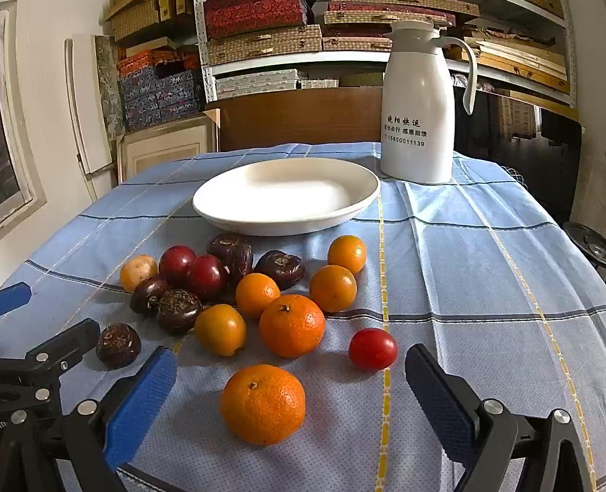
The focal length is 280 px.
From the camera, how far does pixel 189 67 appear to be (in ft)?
4.11

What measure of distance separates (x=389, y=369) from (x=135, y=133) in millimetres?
1646

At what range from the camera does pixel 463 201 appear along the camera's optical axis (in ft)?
1.31

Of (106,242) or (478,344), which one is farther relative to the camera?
(106,242)

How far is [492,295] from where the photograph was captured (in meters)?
0.22

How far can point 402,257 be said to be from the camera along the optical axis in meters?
0.28

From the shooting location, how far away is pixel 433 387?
0.08 meters

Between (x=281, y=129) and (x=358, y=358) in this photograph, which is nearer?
(x=358, y=358)

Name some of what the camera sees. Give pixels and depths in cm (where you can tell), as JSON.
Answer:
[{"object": "small red fruit", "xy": [372, 348], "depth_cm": 16.6}, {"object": "large mandarin", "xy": [262, 404], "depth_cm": 12.3}, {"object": "white jug", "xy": [419, 101], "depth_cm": 39.9}, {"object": "white shallow dish", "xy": [217, 211]}]

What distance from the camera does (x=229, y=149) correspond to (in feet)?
4.24

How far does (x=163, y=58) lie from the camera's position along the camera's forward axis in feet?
4.16

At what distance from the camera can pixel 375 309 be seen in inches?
8.85

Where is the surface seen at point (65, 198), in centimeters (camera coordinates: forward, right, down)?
(105.1, -118.8, -27.3)

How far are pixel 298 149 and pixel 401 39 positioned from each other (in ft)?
1.24

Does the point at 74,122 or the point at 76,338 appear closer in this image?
the point at 76,338

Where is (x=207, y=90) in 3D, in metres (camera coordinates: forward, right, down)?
(1.202, -0.463, -0.784)

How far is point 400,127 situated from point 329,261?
12.26 inches

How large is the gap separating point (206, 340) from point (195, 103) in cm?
147.2
